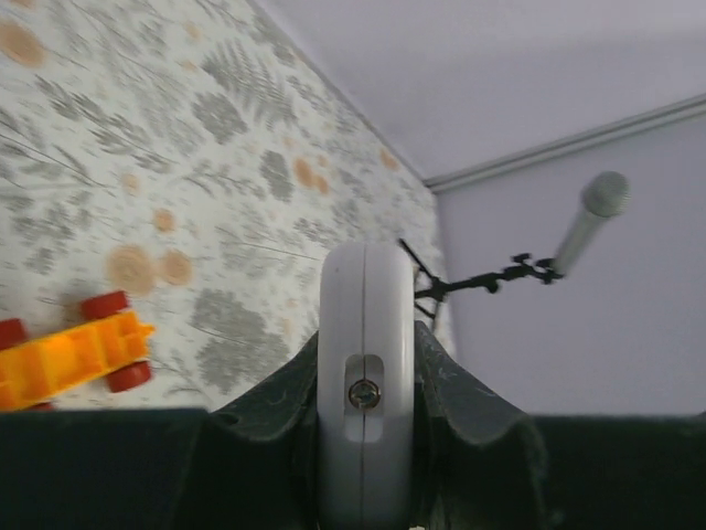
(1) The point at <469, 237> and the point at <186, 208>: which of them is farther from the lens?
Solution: The point at <469, 237>.
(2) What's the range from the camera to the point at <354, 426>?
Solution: Around 80 millimeters.
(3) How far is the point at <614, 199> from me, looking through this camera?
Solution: Around 482 millimeters.
